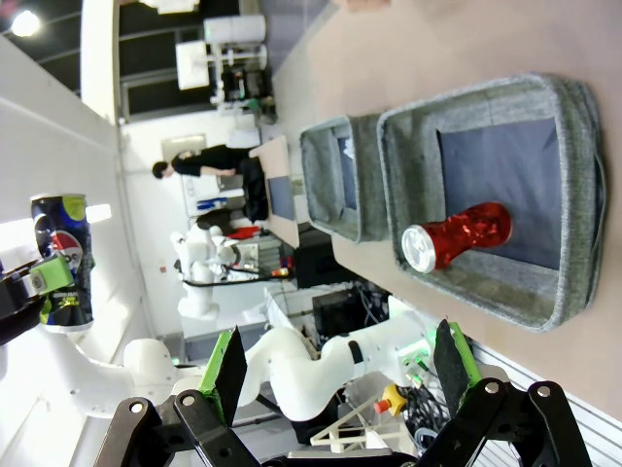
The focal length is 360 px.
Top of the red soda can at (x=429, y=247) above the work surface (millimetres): 130
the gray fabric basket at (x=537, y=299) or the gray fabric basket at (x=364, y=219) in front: gray fabric basket at (x=537, y=299)
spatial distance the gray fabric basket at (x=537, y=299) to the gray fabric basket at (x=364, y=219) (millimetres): 308
